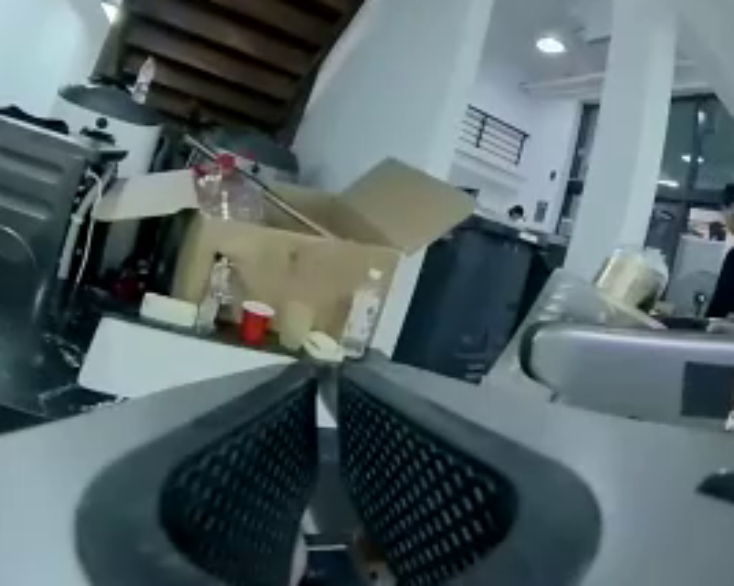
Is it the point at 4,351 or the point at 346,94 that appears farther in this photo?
the point at 346,94

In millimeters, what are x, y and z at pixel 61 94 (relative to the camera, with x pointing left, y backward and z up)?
(1325, -1352, 767)

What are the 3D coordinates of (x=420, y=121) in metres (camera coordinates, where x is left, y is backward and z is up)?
(-0.206, -1.423, 0.620)

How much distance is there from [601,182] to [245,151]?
165.2cm

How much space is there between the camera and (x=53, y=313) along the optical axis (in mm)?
691

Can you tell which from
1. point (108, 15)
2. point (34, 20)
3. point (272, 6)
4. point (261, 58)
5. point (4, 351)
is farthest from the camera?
point (108, 15)

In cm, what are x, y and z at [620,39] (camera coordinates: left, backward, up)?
(-126.3, -155.9, 112.0)

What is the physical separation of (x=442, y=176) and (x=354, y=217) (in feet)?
1.116

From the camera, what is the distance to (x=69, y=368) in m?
0.567

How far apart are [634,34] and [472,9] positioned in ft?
3.082

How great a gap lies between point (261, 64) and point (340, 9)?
77.2cm

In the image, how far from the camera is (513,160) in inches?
226.74

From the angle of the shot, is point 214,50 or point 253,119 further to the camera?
point 253,119

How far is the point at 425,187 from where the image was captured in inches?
50.61

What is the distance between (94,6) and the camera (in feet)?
11.323

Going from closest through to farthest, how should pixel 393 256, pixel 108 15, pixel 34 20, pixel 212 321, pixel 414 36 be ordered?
pixel 212 321 → pixel 393 256 → pixel 414 36 → pixel 34 20 → pixel 108 15

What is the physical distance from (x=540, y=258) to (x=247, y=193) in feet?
4.470

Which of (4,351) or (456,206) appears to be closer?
(4,351)

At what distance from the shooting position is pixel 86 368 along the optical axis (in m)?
0.590

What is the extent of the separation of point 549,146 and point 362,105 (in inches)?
205.27

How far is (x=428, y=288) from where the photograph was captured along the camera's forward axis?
1606 mm

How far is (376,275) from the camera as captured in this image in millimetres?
1081

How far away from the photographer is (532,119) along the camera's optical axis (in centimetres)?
568.5
